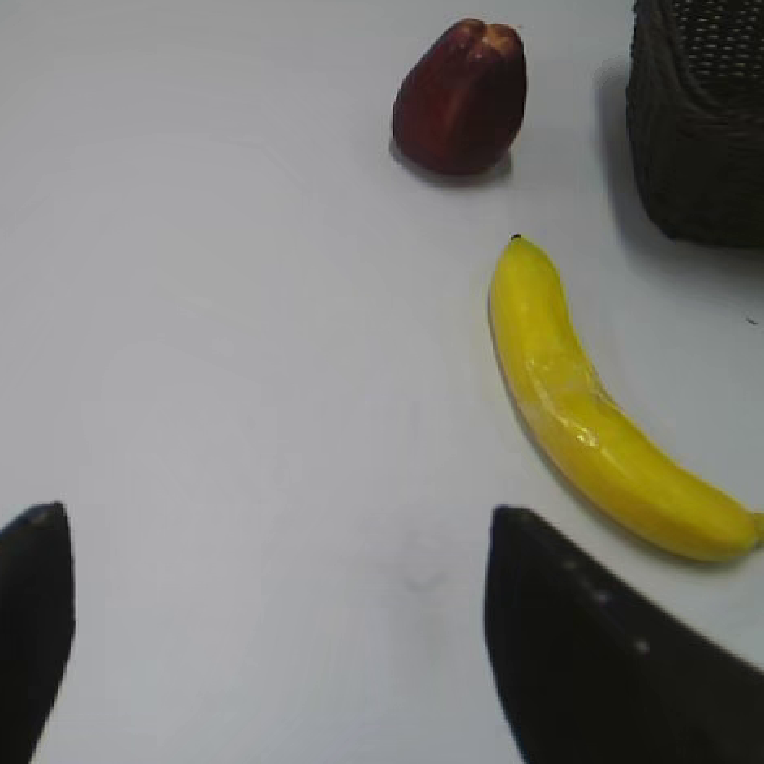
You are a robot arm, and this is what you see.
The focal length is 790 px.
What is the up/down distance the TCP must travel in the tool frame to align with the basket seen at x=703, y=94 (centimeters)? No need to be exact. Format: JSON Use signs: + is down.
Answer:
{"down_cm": -5}
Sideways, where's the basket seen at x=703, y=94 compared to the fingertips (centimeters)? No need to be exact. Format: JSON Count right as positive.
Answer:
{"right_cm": 22}
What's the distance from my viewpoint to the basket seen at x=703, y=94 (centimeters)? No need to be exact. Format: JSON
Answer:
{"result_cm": 40}
